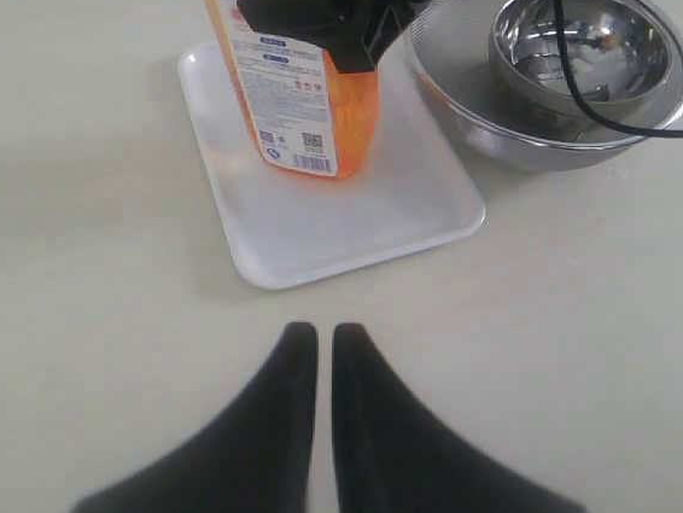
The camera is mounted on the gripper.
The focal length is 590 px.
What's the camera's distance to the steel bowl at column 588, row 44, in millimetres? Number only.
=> 497
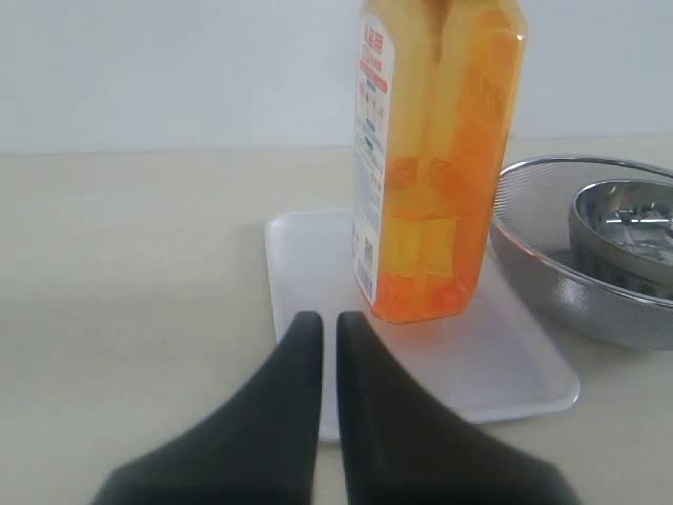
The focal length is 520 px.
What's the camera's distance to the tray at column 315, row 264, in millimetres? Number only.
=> 466
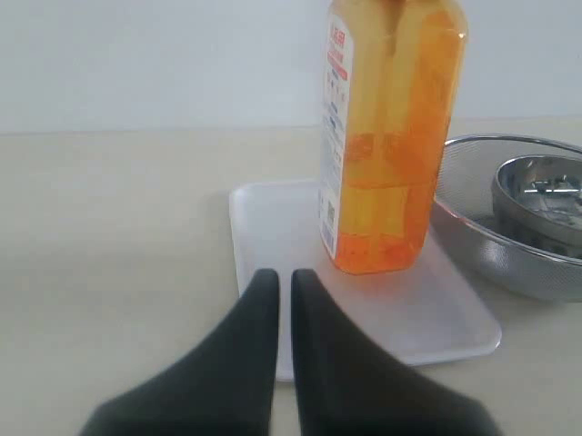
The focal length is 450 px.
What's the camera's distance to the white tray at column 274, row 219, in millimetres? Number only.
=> 481
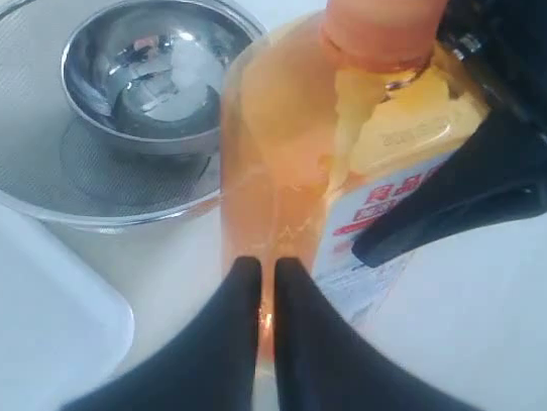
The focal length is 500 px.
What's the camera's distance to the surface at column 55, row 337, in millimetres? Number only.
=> 306
